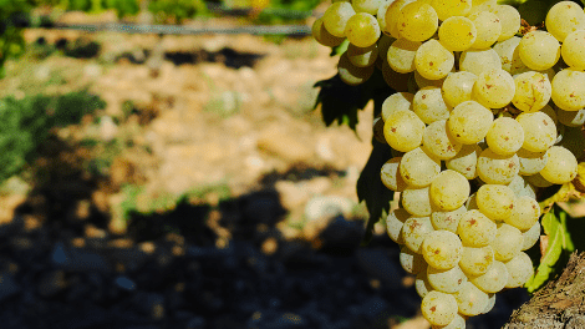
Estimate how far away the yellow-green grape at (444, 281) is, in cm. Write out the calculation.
Opposite edges: (426, 279), (466, 279)
True span: about 1.8 cm
Span in the image = 466 - 426 = 40 px
Focal length: about 830 px
Depth = focal length * true span / span in the image = 830 * 1.8 / 40 = 37.4 cm
